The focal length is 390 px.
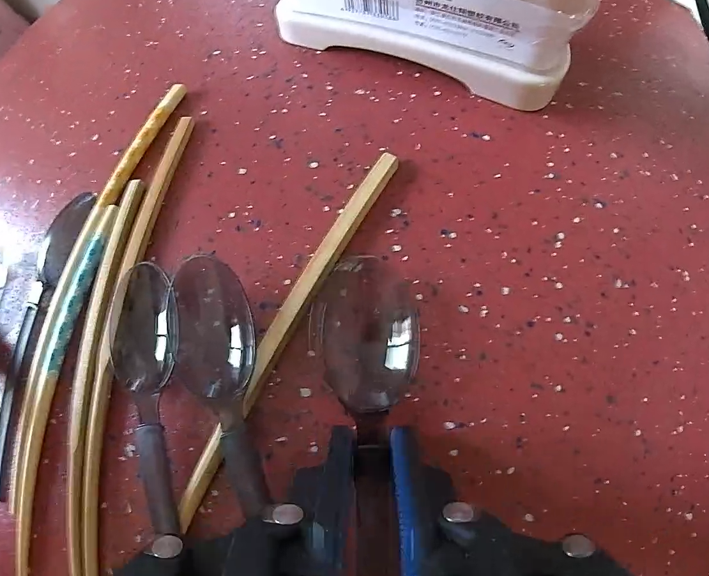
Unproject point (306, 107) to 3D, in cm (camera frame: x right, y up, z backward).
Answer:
(-2.2, 8.5, -17.0)

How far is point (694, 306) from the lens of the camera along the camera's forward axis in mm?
130

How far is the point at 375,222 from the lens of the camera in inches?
5.83

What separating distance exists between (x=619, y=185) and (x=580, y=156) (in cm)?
2.3

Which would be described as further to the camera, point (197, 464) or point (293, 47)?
point (293, 47)

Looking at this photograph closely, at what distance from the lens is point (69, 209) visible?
0.162 metres

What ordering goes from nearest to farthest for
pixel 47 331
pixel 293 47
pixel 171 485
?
pixel 171 485, pixel 47 331, pixel 293 47

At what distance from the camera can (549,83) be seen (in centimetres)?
14.8

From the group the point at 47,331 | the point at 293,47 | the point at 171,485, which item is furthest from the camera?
the point at 293,47

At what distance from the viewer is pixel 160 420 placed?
126 mm

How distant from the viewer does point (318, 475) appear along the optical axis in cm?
9.0

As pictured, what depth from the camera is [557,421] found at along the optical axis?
120 millimetres

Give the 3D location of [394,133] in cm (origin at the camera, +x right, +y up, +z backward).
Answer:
(1.7, 6.8, -16.2)

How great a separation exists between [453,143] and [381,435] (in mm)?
122

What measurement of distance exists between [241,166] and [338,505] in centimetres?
13.9

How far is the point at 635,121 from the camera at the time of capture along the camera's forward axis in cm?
16.6

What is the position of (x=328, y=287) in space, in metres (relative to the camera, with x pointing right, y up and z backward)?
(-0.009, 0.000, -0.133)

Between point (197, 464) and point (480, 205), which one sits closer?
point (197, 464)

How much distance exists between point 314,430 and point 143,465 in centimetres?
6.5

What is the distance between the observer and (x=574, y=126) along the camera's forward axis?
0.163 meters

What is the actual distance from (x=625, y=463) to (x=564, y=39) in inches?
6.91
